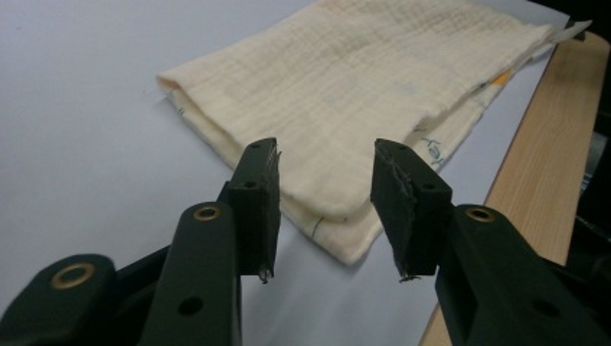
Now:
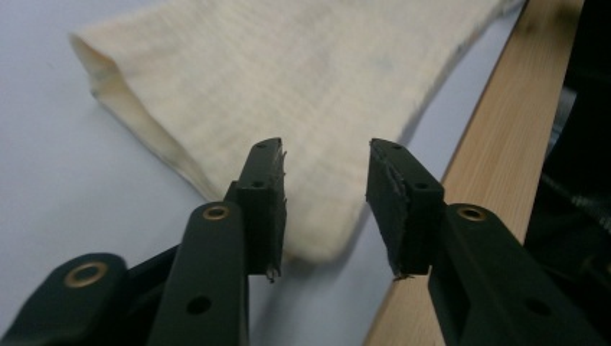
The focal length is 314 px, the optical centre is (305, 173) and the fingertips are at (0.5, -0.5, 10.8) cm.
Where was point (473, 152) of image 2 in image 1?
[509, 182]
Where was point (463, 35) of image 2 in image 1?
[487, 74]
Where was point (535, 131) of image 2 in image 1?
[568, 169]
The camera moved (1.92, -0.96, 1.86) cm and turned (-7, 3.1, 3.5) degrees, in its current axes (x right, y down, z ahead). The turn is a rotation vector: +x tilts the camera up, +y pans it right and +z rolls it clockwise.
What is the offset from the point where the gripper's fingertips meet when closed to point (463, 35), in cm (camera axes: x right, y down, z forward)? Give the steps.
Match in image 1: (487, 74)
Lens distortion: too large to triangulate
Depth ≈ 21.4 cm
Right of the camera ≈ 10.9 cm
Down from the camera ≈ -9.5 cm
From the fingertips = (right, down, depth) − fingertips = (10.9, -9.5, 21.4) − (0.5, -0.5, 10.8) = (10.4, -9.0, 10.6) cm
Between the fingers? no
